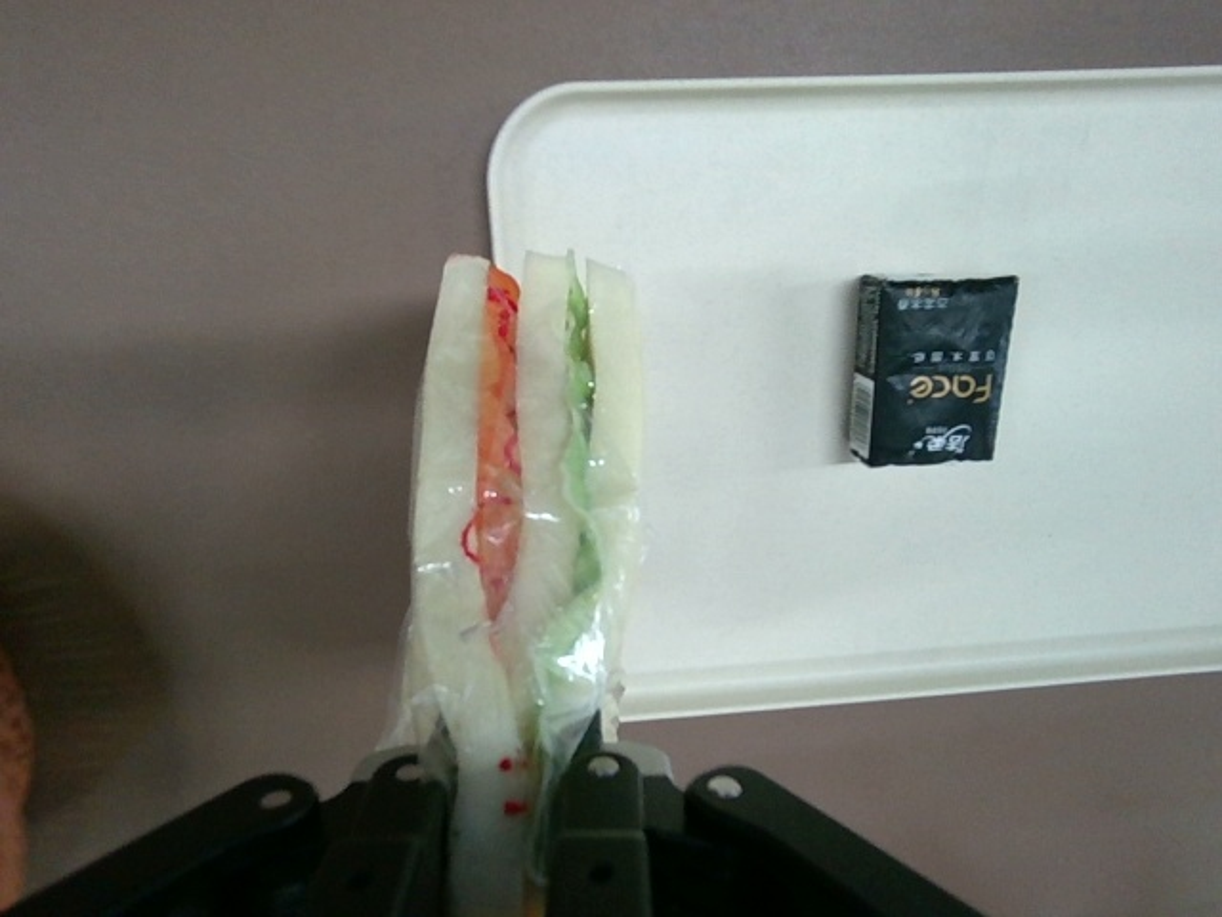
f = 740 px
Is the black packet broader than 40 mm?
1: Yes
2: No
Answer: 1
To reach the black packet in this image, which way should the tray near (x=764, y=593) go vertically?
1: down
2: up
Answer: 2
choose left or right: which way must the black packet move to be horizontally centred in the image?
1: right
2: left
Answer: 2
